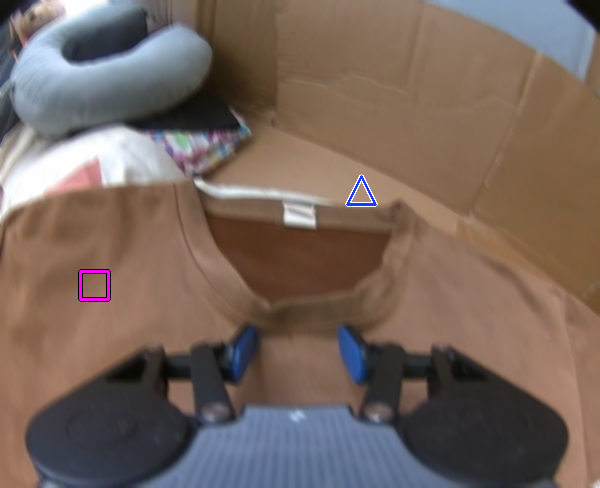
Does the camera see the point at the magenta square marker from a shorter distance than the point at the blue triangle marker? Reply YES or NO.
YES

